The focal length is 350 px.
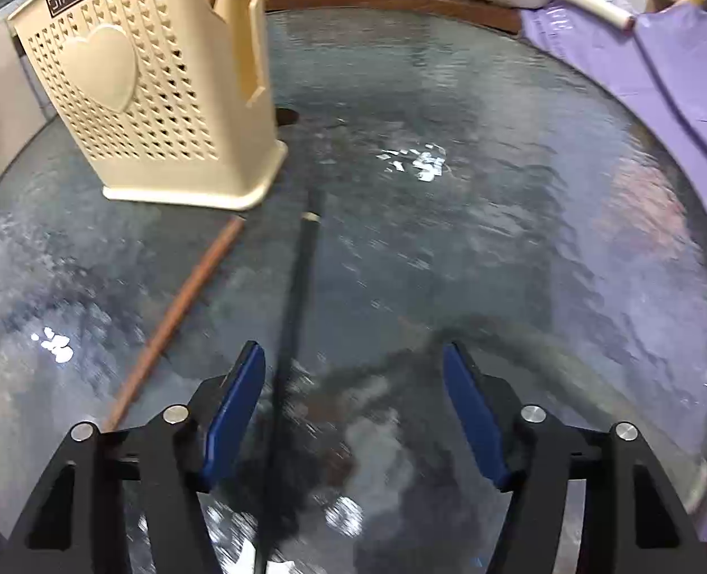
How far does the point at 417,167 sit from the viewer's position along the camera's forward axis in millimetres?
200

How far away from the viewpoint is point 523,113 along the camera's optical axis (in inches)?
9.39

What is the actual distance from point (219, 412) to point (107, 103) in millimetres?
161

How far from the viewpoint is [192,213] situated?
0.186 meters

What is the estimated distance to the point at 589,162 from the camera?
20.6cm

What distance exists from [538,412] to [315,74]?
315 millimetres

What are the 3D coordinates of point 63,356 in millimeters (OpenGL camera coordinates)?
(-158, -43, -137)

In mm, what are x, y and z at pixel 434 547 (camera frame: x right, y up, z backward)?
(29, -98, -99)

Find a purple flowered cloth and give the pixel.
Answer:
[690, 79]

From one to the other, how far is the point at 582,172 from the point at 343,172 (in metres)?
0.173

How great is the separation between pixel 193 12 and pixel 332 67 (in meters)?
0.230

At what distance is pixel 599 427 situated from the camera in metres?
0.116

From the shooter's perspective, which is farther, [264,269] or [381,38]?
[381,38]

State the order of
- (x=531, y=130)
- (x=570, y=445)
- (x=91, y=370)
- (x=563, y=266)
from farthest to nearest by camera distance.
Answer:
(x=531, y=130), (x=563, y=266), (x=91, y=370), (x=570, y=445)

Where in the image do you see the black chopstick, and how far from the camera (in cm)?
(297, 298), 15.5 cm

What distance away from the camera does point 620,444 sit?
5.9 cm

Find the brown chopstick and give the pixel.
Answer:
[179, 309]

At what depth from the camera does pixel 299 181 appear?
19.5 cm

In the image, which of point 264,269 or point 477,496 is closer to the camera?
point 477,496

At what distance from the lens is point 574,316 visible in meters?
0.145
